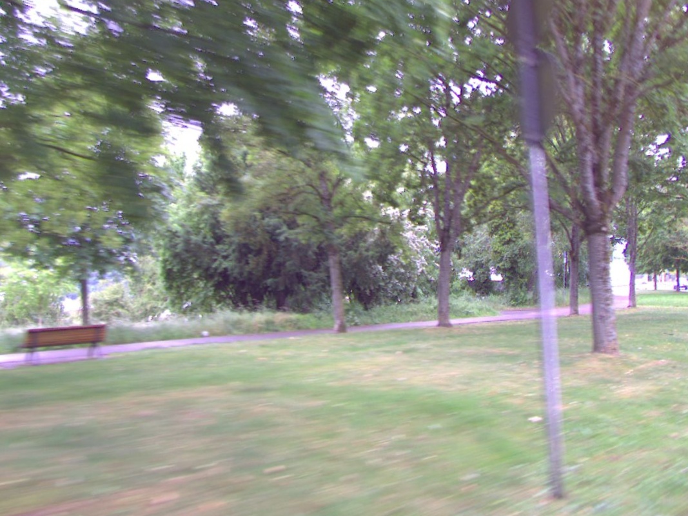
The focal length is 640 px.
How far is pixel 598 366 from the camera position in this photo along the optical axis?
9692 millimetres

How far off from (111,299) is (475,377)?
30970 millimetres

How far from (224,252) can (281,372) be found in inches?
740

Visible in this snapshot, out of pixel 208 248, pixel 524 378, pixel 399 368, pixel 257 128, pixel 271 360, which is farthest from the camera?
pixel 208 248

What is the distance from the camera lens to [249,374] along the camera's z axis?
27.5 feet

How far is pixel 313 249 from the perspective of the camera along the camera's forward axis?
27104 millimetres

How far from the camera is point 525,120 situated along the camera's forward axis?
429 centimetres

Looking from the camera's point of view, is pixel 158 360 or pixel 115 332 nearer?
pixel 158 360

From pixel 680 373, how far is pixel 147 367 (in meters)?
8.02

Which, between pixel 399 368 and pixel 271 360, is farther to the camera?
pixel 271 360

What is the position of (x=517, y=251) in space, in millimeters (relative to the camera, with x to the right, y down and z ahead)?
(10903, -360, 41058)

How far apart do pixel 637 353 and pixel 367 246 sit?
16.3m

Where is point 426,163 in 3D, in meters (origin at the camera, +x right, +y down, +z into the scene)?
(2.49, -2.77, 19.73)

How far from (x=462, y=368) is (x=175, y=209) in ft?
70.2

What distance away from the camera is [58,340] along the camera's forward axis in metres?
13.8

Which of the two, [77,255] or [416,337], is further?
[77,255]

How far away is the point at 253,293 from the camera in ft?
96.2

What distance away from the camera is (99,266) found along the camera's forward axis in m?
18.3

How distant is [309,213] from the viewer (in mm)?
17928

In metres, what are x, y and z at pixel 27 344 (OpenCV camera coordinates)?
(-6.81, 1.79, 13.39)

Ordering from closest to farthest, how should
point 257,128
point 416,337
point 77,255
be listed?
point 257,128, point 416,337, point 77,255

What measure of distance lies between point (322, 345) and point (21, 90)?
1027 centimetres

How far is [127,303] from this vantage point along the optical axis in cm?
3666
